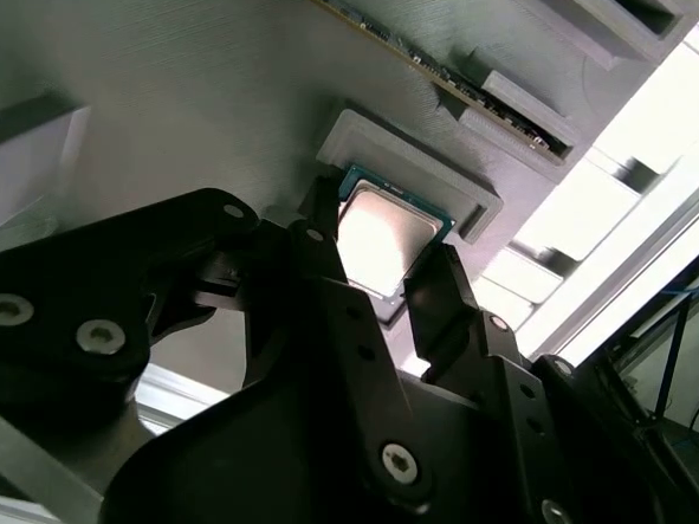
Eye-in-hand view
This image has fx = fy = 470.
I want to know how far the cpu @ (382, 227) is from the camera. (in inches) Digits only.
5.8

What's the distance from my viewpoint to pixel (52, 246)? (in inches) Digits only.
3.1

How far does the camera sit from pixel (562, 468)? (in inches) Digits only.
3.0

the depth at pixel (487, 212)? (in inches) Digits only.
5.8

